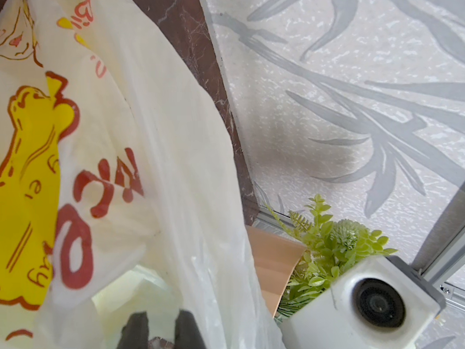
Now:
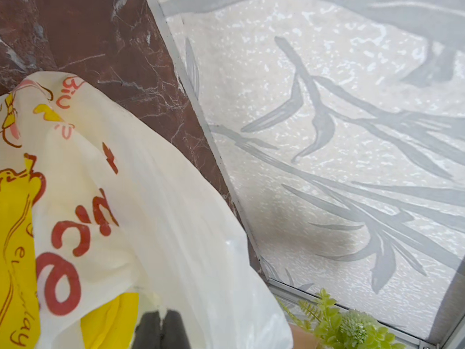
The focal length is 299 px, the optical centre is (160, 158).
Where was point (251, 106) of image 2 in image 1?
out of view
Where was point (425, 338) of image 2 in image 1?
[409, 263]
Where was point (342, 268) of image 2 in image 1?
[337, 190]
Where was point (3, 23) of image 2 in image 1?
out of view
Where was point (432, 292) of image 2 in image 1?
[427, 214]
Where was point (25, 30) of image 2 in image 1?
out of view
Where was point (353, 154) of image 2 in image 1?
[372, 43]
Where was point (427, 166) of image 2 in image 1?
[459, 52]
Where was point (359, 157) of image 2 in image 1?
[379, 47]
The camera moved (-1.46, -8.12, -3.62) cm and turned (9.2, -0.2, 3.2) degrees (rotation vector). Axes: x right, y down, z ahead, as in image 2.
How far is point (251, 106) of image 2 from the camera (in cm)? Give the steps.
Match in image 1: out of view, so can't triangulate
Depth ~ 44.4 cm
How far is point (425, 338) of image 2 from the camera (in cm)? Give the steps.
Match in image 1: (409, 263)
Lens distortion: small, but non-square pixels can throw off triangulation
Depth ~ 68.5 cm
